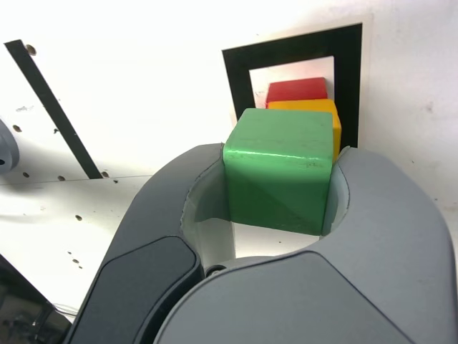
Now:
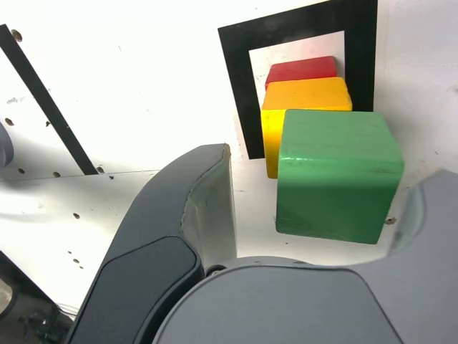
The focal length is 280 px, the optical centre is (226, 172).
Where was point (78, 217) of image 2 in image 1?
[80, 219]
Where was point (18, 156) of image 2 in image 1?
[23, 161]
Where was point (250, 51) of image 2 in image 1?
[251, 71]
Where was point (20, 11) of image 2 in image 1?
[36, 28]
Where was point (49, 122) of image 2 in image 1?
[57, 130]
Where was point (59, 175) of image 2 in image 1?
[63, 179]
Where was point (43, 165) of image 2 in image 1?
[48, 169]
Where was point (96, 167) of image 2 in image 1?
[101, 171]
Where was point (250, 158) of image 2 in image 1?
hidden
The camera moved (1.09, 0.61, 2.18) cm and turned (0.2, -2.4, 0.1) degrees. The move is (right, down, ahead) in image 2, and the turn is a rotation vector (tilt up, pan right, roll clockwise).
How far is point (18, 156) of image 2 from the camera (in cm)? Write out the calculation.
Match in image 1: (23, 161)
Lens distortion: small
Without the rotation = (23, 161) rotated by (-0.2, 2.4, -0.1) degrees = (40, 163)
Parallax in x = 40 - 18 = 22 px
Pixels from centre = 40 - 226 = -186 px
Depth = (focal length * move right - pixels from centre * move ahead) / parallax = (280 * 1.09 - (-186) * 2.18) / 22 = (305.2 - (-405.48)) / 22 = 710.68 / 22 = 32.3 cm
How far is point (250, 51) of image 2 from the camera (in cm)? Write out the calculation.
Match in image 1: (251, 71)
Lens distortion: small
Without the rotation = (251, 71) rotated by (-0.2, 2.4, -0.1) degrees = (263, 72)
Parallax in y = 72 - 51 = 21 px
Pixels from centre = 72 - 172 = -100 px
Depth = (focal length * move down - pixels from centre * move ahead) / parallax = (280 * 0.61 - (-100) * 2.18) / 21 = (170.8 - (-218)) / 21 = 388.8 / 21 = 18.5 cm
